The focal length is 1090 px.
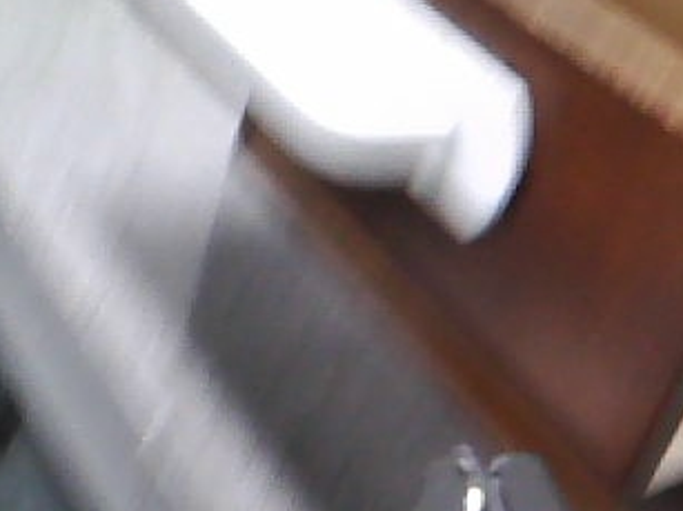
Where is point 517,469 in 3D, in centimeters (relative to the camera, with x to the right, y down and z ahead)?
(1.7, 2.1, 10.6)

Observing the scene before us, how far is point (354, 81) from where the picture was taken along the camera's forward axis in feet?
0.855

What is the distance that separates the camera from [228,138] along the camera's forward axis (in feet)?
1.952

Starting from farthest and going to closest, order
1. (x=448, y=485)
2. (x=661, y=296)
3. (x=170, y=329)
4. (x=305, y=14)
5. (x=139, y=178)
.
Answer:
1. (x=139, y=178)
2. (x=170, y=329)
3. (x=305, y=14)
4. (x=661, y=296)
5. (x=448, y=485)

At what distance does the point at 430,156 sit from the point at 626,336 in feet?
0.199

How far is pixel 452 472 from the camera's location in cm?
10.7

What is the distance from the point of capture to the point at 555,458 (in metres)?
0.249

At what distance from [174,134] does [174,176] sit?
48 millimetres

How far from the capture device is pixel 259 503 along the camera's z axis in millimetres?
368

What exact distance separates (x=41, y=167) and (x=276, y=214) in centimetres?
10.7

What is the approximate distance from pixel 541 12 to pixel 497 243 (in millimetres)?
54

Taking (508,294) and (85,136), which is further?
(85,136)

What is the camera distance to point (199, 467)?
1.234ft

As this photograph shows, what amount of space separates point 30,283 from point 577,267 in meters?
0.284

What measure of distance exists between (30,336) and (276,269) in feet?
0.343

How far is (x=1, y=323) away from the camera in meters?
0.471

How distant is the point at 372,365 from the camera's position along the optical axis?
17.70 inches

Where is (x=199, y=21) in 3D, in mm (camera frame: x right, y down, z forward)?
(-35, -59, 280)

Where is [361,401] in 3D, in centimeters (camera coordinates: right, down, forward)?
(0.8, 5.7, 42.7)

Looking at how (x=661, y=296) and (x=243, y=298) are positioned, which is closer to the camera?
(x=661, y=296)

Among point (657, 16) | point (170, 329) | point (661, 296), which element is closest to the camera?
point (661, 296)

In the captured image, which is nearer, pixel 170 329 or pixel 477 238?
pixel 477 238

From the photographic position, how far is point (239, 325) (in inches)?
17.73
